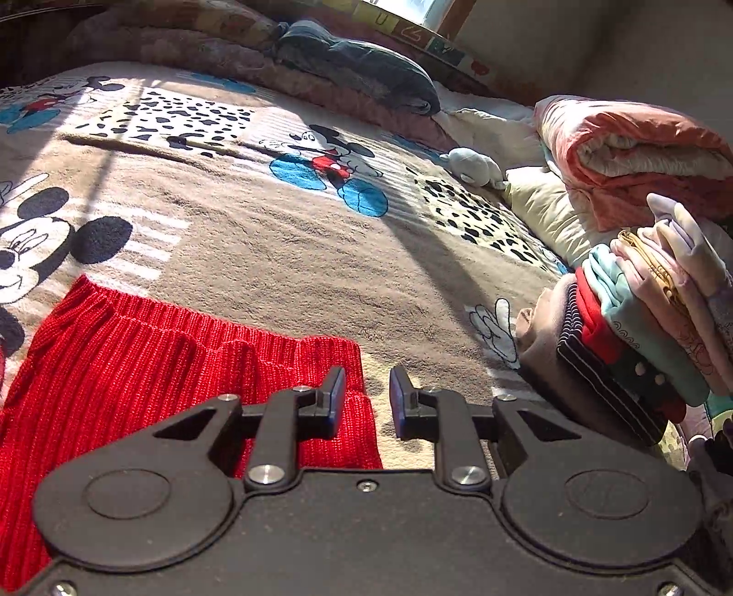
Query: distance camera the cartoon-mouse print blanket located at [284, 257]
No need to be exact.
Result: Close to 31 cm.
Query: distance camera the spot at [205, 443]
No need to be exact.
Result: Close to 7 cm.
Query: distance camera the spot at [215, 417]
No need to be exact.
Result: Close to 8 cm.
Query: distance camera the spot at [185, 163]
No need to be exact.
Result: Close to 36 cm.
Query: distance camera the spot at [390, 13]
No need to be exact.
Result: Close to 105 cm.
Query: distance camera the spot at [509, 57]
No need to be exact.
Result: Close to 122 cm.
